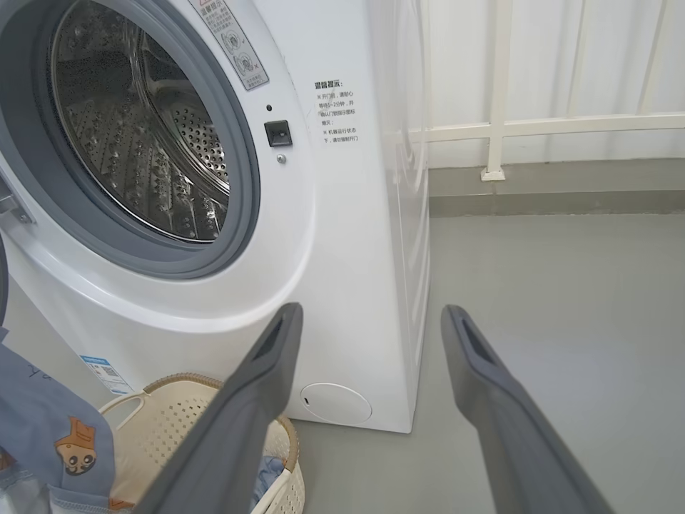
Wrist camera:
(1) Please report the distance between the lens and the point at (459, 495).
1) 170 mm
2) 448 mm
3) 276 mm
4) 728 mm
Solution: 2
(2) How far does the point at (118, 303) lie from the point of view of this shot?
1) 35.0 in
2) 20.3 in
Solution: 2
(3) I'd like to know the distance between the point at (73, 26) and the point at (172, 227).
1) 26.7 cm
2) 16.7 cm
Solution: 1
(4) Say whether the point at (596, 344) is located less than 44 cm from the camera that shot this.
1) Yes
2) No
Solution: 2
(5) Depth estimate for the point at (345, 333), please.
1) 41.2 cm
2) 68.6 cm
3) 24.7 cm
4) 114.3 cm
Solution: 1
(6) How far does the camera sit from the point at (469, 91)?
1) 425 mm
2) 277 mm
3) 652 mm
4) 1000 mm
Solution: 4
